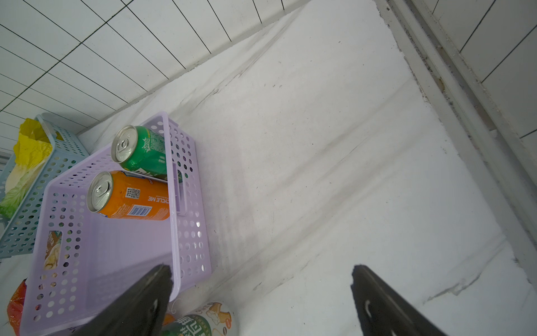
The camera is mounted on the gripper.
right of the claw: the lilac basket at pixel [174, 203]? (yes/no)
no
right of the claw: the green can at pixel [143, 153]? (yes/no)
no
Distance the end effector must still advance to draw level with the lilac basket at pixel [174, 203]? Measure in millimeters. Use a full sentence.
Along the gripper's pointing direction, the lilac basket at pixel [174, 203] lies ahead of the fingertips by 140 mm.
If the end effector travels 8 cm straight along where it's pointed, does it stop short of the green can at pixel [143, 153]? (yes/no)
yes
